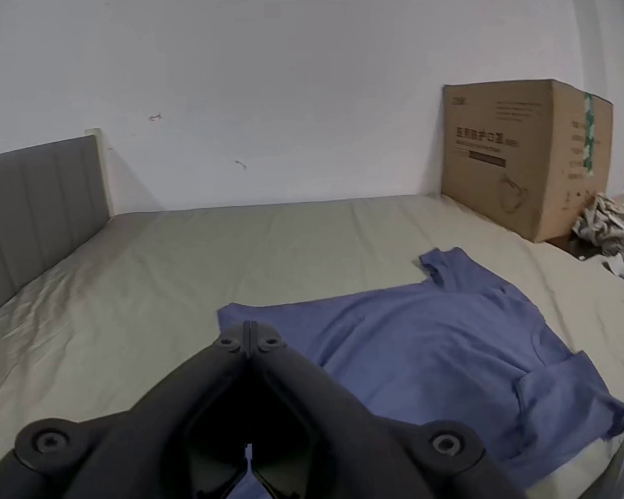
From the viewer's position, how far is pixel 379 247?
2.557 ft

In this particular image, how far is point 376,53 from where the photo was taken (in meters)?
0.977

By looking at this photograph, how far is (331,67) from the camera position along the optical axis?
38.37 inches

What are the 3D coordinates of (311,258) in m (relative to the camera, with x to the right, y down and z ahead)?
(-0.001, 0.023, 0.728)

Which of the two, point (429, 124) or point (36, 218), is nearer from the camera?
point (36, 218)

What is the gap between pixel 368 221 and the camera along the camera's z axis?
3.131ft

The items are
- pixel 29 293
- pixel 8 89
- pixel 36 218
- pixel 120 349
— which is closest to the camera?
pixel 120 349

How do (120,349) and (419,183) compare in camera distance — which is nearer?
(120,349)

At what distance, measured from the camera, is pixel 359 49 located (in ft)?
3.142

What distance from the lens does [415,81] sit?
105.8cm

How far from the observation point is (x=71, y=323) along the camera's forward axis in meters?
0.421

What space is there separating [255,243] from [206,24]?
0.852 metres

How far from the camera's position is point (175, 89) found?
89.5 centimetres

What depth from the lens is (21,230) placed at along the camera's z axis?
0.478 metres

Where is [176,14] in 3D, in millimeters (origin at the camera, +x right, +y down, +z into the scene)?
(-478, -891, 758)

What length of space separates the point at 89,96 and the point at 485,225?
160.6 centimetres

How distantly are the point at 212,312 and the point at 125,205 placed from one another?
0.858 metres

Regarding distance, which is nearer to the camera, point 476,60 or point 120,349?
point 120,349

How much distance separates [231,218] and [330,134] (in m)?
0.514

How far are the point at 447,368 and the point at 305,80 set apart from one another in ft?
3.380

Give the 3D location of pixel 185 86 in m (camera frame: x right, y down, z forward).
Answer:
(-0.463, -0.615, 0.900)

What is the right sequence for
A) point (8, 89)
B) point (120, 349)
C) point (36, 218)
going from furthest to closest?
point (8, 89) → point (36, 218) → point (120, 349)

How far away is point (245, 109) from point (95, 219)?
2.366ft
